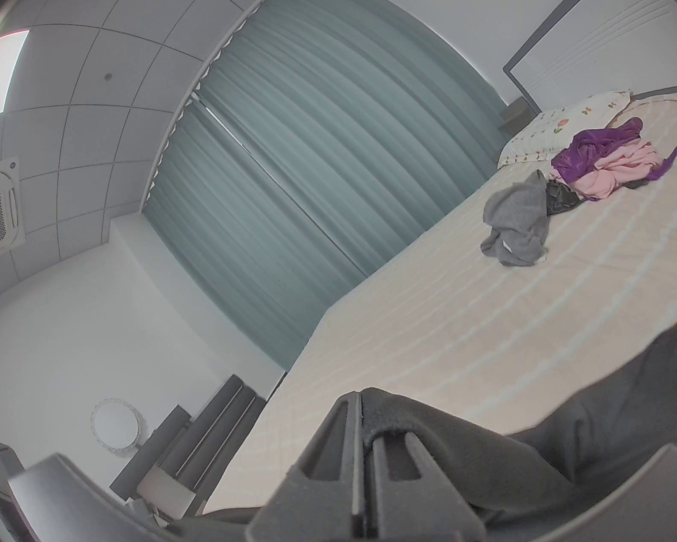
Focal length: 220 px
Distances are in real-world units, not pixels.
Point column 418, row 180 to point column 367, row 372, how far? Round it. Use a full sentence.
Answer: distance from point column 418, row 180 to point column 367, row 372 is roughly 5ft
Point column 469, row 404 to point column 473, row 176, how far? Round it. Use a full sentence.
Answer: distance from point column 469, row 404 to point column 473, row 176 is roughly 5ft
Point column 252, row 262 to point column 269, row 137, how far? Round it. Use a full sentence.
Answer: distance from point column 252, row 262 to point column 269, row 137 is roughly 4ft
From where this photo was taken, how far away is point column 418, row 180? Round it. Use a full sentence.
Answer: In camera coordinates, point column 418, row 180 has a depth of 5ft.
